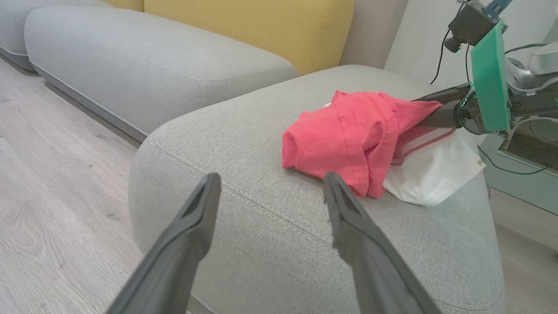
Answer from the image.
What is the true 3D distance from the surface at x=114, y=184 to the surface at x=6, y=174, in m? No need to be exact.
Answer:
around 0.29 m
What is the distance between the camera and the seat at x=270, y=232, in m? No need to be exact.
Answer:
around 0.31 m
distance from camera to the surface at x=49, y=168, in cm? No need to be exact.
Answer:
around 76 cm
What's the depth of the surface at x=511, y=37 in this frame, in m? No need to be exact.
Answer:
around 1.06 m
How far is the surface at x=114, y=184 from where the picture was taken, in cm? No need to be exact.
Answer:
around 75 cm
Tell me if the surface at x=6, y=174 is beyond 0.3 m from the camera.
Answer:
yes
